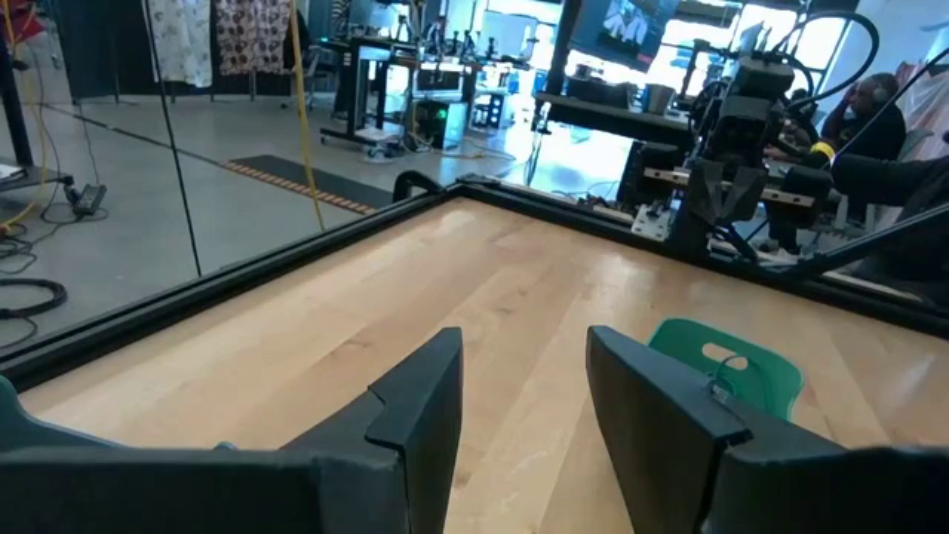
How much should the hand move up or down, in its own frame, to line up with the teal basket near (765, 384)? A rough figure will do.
Move the gripper 15 cm down.
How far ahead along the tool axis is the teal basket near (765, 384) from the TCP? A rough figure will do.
21 cm ahead.
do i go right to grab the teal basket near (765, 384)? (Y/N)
Y.
